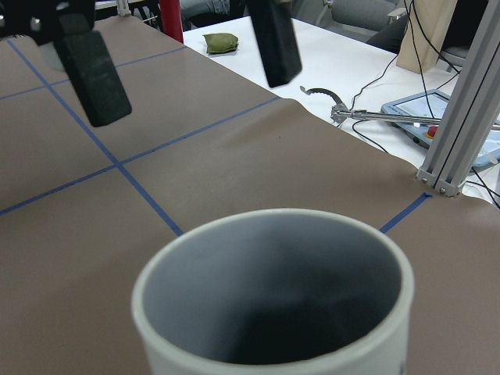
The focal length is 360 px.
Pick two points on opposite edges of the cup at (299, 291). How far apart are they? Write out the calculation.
Real size ≈ 8.4 cm
Endpoints: (133, 291), (412, 291)
Size in the image = 412 - 133 = 279 px
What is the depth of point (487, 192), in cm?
73.4
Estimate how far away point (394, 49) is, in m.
1.37
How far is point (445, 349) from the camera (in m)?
0.40
